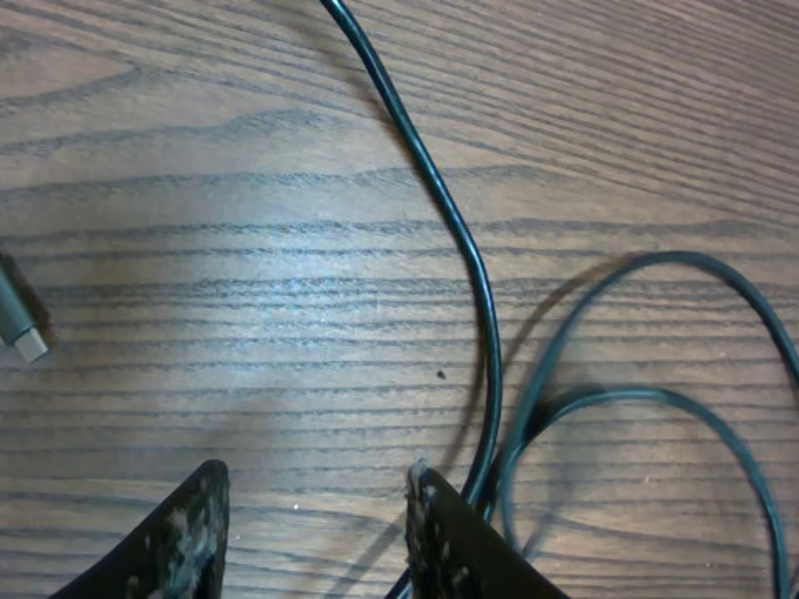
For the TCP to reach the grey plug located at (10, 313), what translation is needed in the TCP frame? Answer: 0.081 metres left; 0.008 metres up; 0.053 metres forward
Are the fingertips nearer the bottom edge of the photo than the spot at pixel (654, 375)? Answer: yes
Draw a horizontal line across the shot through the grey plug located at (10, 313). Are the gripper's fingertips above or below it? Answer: below
